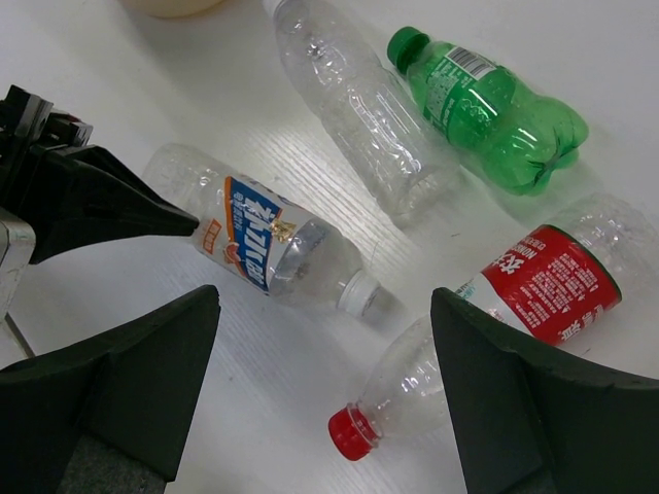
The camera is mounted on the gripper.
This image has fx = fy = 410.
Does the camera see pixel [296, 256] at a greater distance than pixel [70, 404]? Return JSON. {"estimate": true}
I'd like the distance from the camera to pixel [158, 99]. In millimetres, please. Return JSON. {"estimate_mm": 386}
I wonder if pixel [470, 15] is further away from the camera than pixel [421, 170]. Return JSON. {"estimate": true}
